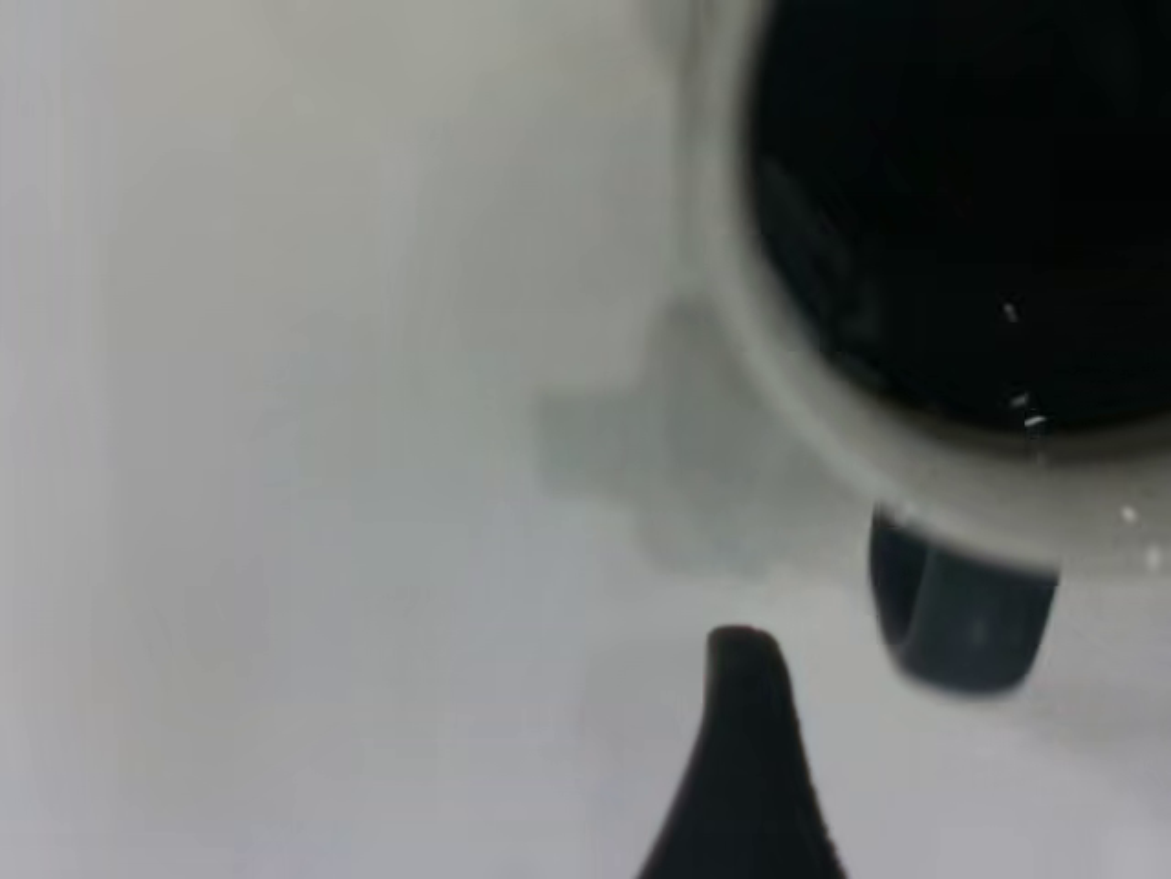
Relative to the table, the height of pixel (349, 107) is 0 millimeters.
